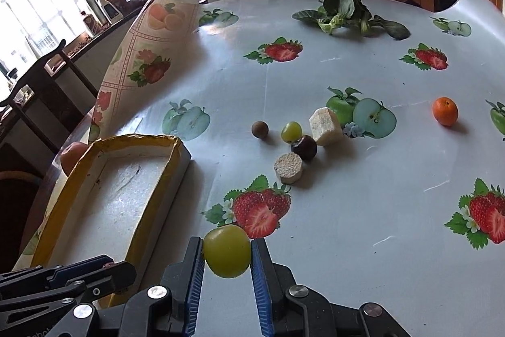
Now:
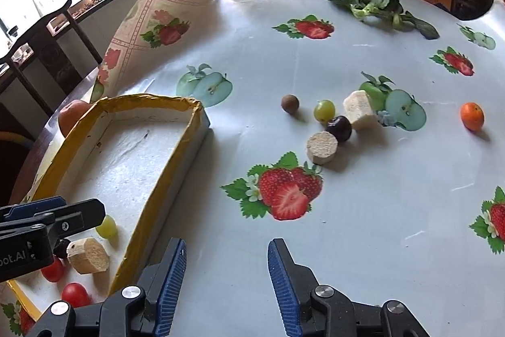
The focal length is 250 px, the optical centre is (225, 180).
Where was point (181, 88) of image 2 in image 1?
[166, 124]
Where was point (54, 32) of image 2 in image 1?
[52, 72]
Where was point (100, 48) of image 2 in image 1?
[97, 85]
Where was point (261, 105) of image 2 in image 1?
[235, 134]
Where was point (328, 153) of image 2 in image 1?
[293, 172]
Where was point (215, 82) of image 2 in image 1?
[195, 115]
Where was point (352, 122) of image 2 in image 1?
[317, 140]
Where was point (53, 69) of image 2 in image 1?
[55, 108]
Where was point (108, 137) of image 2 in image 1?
[106, 175]
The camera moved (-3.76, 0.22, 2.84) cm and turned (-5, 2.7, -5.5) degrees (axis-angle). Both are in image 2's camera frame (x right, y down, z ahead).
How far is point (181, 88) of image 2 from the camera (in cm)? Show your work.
Same point in image 1: (166, 124)
Lens distortion: too large to triangulate
Estimated depth ≈ 34.6 cm
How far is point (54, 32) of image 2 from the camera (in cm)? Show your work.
Same point in image 1: (52, 72)
Lens distortion: too large to triangulate
Estimated depth ≈ 84.8 cm
